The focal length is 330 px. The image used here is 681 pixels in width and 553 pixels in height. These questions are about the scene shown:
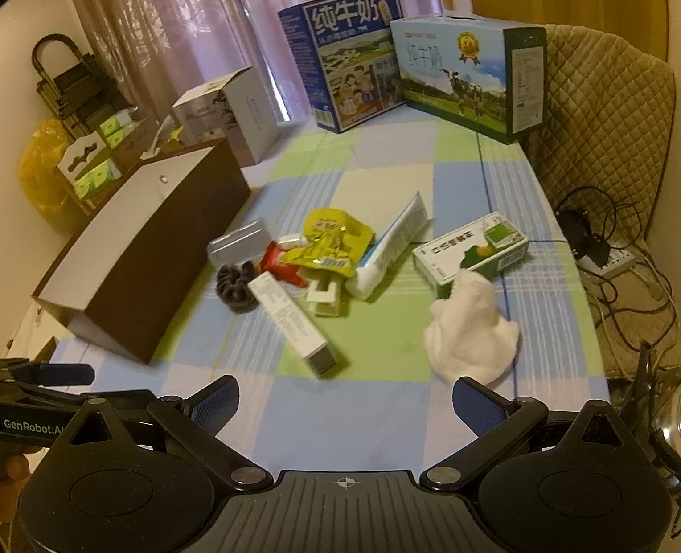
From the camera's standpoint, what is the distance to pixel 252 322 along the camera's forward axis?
363 mm

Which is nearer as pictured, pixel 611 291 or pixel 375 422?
pixel 375 422

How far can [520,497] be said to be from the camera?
43mm

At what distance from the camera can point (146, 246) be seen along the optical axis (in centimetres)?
35.3

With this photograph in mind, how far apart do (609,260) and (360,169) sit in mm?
617

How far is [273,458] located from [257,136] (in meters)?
0.579

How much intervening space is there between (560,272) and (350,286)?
228mm

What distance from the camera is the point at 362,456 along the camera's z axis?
0.235 metres

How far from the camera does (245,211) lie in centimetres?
52.1

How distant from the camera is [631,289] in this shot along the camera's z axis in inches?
21.86

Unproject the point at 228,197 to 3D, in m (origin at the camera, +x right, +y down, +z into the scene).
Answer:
(-0.176, -0.126, 0.496)

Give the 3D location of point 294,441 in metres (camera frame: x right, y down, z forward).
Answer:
(-0.040, 0.140, 0.257)

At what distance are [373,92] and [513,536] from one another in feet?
2.310

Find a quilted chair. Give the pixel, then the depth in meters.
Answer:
(604, 125), 0.502 meters

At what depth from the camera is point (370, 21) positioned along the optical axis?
496 mm

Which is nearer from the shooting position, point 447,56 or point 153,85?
point 447,56

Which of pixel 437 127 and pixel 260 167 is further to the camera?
pixel 260 167

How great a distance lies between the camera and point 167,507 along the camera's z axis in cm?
4.1
